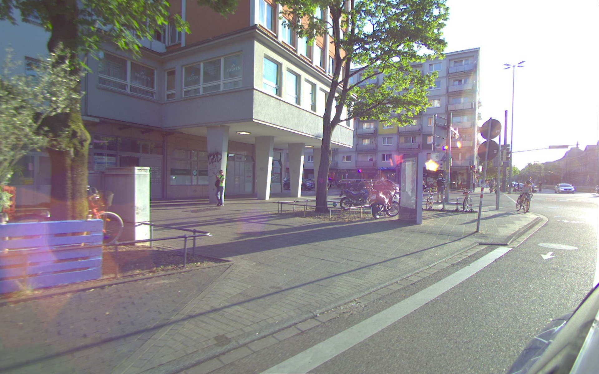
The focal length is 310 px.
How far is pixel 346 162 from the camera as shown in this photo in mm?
57625

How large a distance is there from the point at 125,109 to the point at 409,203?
14675mm

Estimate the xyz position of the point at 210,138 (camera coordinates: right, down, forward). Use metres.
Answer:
(-4.56, -2.31, 16.56)

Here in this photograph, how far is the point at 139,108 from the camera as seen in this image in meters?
16.9

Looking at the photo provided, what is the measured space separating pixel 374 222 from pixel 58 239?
8.15 metres

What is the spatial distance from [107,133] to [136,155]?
1.76 metres

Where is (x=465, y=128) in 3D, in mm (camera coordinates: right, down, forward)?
(26179, -8107, 47607)

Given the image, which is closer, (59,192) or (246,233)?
(59,192)

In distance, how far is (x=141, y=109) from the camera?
17.1 meters

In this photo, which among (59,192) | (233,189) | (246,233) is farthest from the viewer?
(233,189)

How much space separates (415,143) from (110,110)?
45.2m

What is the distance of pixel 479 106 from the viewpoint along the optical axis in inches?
2150

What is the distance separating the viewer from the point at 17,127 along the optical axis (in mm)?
3625

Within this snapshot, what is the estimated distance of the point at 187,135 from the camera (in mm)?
19723

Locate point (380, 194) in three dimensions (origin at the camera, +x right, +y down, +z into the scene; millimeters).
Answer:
(3030, 382, 11049)

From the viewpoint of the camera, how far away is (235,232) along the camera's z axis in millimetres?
8116

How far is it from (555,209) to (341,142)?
1346 cm

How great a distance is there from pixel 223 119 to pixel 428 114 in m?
43.5

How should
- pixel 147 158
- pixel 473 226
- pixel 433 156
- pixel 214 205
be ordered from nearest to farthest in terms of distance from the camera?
pixel 473 226 → pixel 214 205 → pixel 147 158 → pixel 433 156

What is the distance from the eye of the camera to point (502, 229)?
8883 millimetres

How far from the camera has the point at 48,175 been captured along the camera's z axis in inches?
546

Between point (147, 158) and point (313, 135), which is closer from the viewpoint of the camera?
point (147, 158)

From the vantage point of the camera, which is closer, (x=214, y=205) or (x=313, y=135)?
(x=214, y=205)
